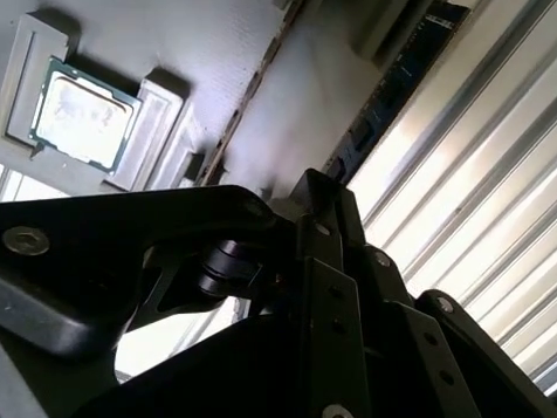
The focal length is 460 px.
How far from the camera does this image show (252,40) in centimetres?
18.6

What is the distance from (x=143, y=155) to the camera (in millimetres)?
202

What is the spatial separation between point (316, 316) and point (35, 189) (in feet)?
0.640

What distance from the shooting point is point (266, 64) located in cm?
19.0

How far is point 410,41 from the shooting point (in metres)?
0.141

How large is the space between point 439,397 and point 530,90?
172 mm

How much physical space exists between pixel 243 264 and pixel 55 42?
0.423 feet

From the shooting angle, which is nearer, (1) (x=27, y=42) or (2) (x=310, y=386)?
(2) (x=310, y=386)

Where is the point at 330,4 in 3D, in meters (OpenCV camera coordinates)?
(0.020, -0.079, 0.179)

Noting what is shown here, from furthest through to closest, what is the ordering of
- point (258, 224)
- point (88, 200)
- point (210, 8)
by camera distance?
1. point (210, 8)
2. point (258, 224)
3. point (88, 200)

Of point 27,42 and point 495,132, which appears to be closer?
point 27,42

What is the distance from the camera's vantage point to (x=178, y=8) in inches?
7.15

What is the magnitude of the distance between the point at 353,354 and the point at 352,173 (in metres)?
0.082

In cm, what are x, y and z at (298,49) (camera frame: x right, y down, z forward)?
(0.8, -6.4, 18.7)

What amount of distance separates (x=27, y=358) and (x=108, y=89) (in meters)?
0.142

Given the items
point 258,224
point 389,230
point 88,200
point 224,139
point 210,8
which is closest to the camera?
point 88,200

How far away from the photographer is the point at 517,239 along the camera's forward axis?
0.764 feet

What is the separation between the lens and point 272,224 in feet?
0.376

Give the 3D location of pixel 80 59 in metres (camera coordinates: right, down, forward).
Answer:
(-0.080, -0.060, 0.192)

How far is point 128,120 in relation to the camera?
0.631ft

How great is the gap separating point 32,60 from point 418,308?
0.170m

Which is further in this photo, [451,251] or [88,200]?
[451,251]

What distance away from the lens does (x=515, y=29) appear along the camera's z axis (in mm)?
186
